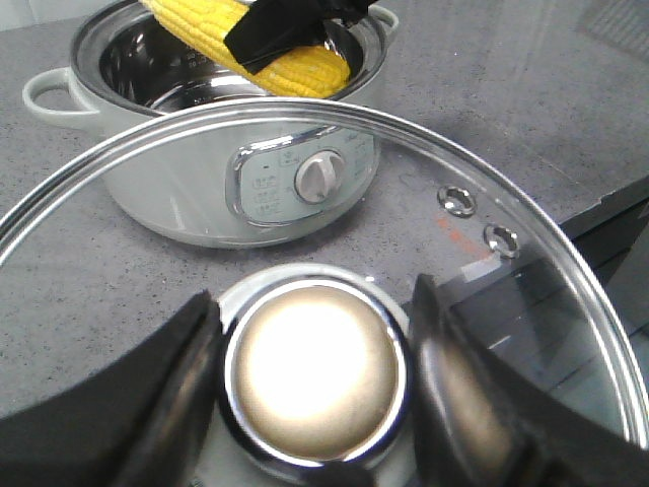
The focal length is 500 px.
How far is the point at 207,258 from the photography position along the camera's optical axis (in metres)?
0.403

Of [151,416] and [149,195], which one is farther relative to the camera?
[149,195]

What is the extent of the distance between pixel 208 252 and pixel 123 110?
0.136 meters

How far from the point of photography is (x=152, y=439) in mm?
78

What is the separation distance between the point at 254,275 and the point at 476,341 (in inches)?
2.17

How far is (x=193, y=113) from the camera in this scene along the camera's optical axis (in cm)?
18.8

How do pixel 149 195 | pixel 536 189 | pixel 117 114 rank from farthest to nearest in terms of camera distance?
pixel 536 189
pixel 149 195
pixel 117 114

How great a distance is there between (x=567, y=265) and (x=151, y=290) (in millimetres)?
299

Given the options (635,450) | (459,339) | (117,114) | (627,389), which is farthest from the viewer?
(117,114)

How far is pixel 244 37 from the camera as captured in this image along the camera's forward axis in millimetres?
345

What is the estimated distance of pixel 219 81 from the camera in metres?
0.506

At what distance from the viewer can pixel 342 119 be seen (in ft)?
0.681

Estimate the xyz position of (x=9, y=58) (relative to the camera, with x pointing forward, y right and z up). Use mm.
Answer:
(636, -401, 207)

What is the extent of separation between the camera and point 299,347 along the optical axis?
109 millimetres

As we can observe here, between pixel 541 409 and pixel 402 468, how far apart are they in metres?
0.040

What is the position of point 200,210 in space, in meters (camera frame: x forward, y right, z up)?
(0.355, -0.089, 0.008)

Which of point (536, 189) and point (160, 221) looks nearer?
point (160, 221)

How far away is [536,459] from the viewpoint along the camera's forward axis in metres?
0.067

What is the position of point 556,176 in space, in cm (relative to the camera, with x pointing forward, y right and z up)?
(49.1, 22.6, 4.4)

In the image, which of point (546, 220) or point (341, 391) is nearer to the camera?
point (341, 391)

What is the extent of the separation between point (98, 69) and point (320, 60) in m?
0.163

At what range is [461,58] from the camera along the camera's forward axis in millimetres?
666

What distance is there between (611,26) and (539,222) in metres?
0.728
